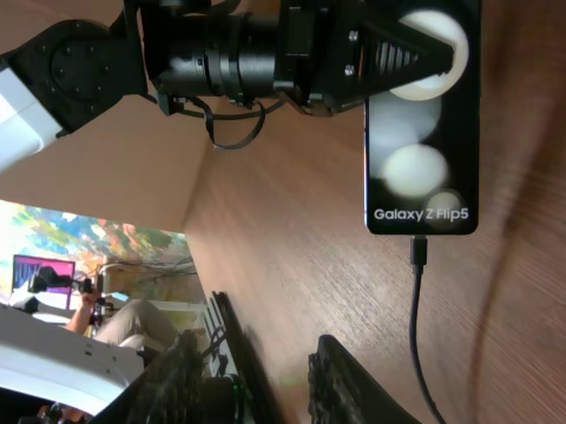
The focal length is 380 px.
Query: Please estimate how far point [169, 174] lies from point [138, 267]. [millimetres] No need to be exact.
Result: 1830 mm
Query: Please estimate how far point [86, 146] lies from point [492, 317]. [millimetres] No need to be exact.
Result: 808 mm
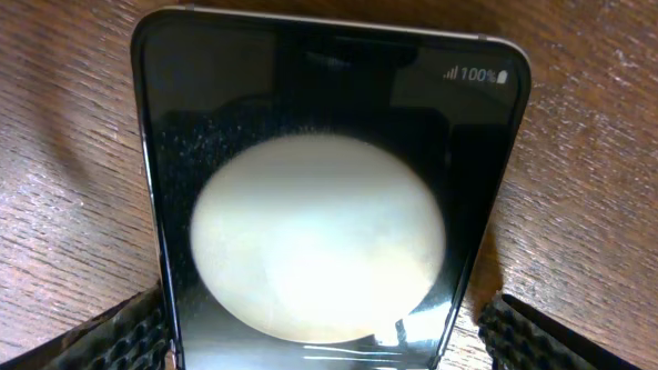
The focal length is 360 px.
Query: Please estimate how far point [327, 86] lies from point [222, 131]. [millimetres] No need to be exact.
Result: 22 mm
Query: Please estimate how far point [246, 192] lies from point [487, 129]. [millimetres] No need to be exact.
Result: 49 mm
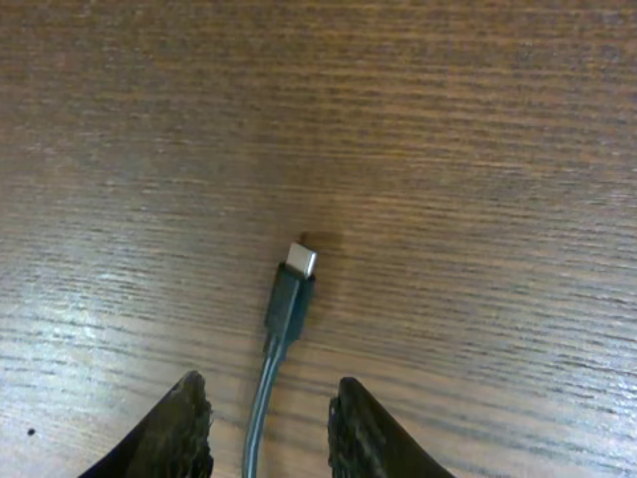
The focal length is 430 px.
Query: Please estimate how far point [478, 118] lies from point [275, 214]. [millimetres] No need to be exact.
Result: 55 mm
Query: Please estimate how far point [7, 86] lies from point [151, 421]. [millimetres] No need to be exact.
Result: 117 mm
